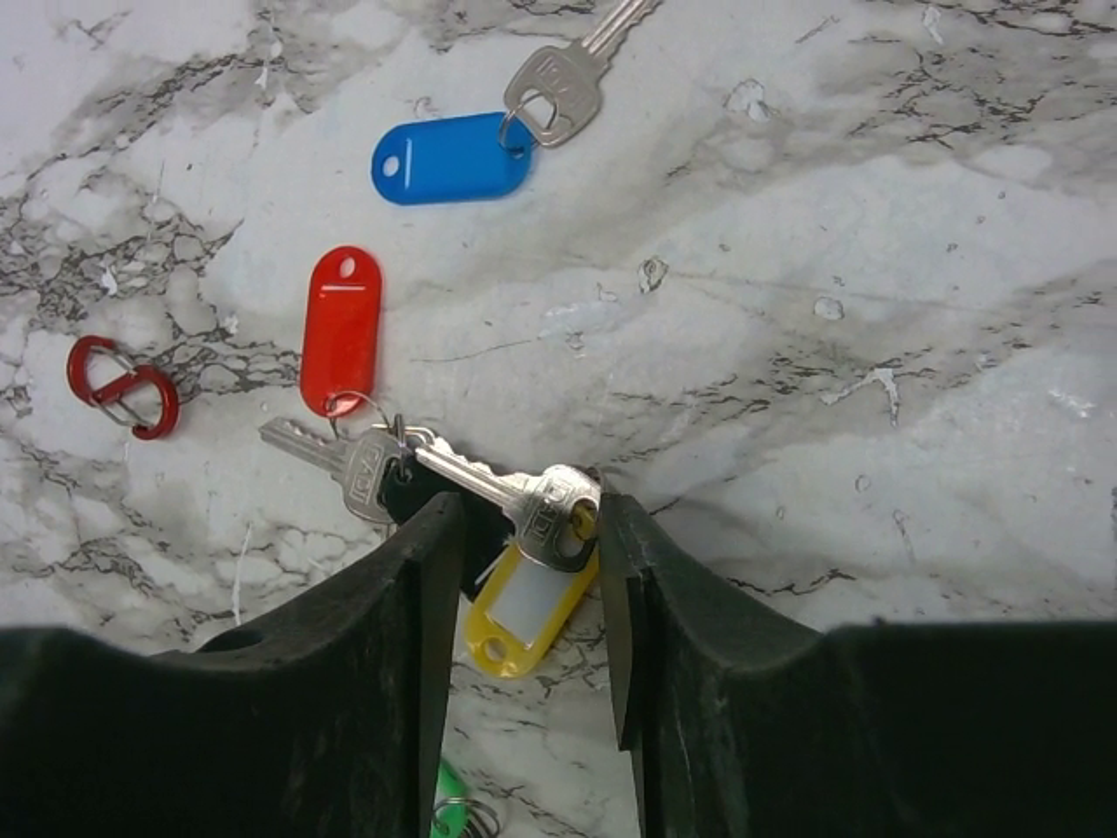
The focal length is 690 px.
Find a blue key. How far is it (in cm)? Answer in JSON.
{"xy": [437, 161], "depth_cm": 18.5}
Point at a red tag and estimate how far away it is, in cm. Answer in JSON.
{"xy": [342, 304], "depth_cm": 19.2}
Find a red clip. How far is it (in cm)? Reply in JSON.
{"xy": [137, 374], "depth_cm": 21.5}
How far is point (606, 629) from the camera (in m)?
0.158
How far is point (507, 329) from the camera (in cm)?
18.0
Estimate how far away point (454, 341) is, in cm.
18.5
